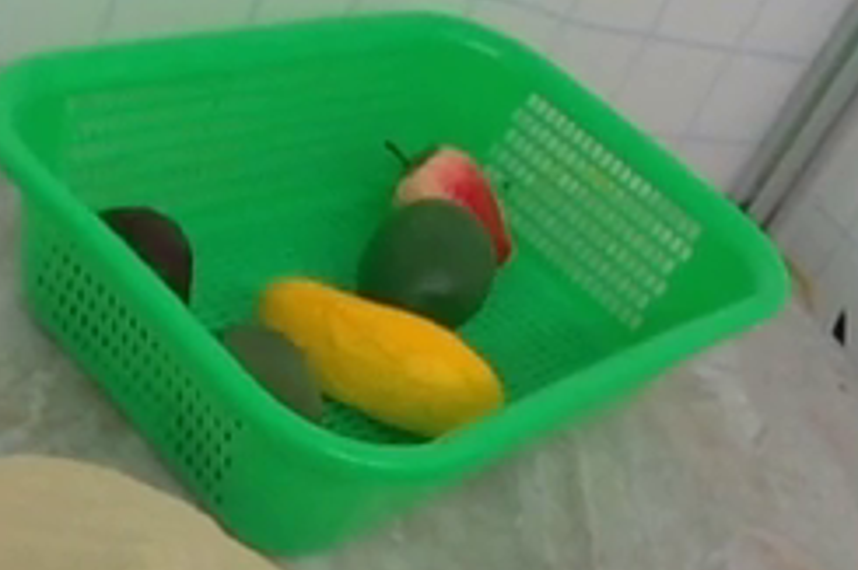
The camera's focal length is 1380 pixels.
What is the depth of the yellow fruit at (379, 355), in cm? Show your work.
Physical size ≈ 4.8 cm
Edge pixels: (354, 406), (401, 312)
Size in the image = √((401 − 354)² + (406 − 312)²) = 105 px
Depth = focal length × physical size / size in the image = 1380 × 4.8 / 105 = 63.1 cm
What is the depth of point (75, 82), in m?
0.603
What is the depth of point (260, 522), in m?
0.542
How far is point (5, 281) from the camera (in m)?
0.632
